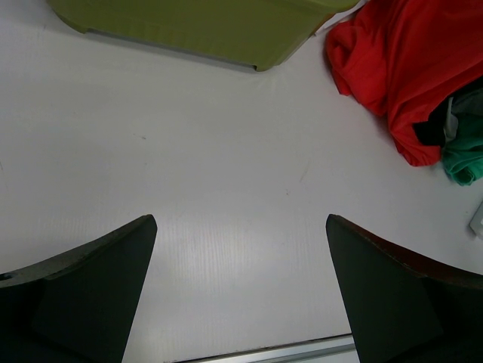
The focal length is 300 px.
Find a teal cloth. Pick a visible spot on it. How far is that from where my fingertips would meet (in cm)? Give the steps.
Where the fingertips would meet: pixel (240, 220), depth ≈ 14.9 cm
Teal cloth: pixel (462, 153), depth ≈ 54.7 cm
Forward = object depth - fingertip depth = 54.7 - 14.9 = 39.8 cm
Right of the fingertips ≈ 41.1 cm
Down from the fingertips ≈ -7.9 cm
Total distance = √(forward² + right² + down²) = √(39.8² + 41.1² + (-7.9)²) = 57.8 cm
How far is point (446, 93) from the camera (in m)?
0.451
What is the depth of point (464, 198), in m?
0.593
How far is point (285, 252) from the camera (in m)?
0.415
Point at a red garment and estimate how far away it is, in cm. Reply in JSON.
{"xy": [404, 53], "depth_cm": 49.8}
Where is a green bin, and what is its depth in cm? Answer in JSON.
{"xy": [259, 33], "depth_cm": 36.2}
